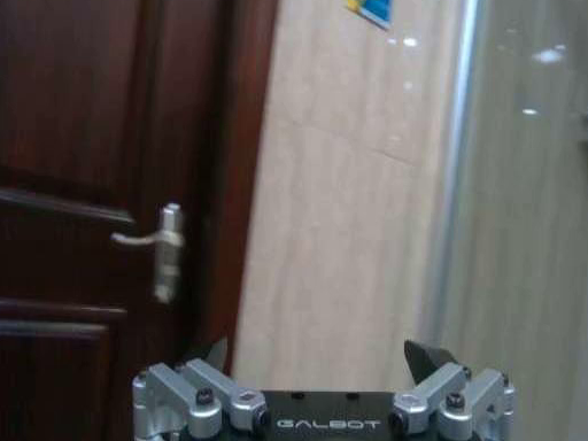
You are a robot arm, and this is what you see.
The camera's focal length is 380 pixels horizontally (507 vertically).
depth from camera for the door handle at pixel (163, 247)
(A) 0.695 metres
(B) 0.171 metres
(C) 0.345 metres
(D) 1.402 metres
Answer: (A) 0.695 metres
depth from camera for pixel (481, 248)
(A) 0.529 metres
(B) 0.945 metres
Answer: (B) 0.945 metres
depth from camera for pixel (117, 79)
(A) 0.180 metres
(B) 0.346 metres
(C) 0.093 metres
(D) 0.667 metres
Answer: (D) 0.667 metres
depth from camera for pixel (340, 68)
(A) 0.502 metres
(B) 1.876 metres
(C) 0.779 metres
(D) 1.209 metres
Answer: (C) 0.779 metres
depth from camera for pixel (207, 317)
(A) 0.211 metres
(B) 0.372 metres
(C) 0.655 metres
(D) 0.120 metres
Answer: (C) 0.655 metres
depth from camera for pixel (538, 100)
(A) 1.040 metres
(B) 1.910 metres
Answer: (A) 1.040 metres
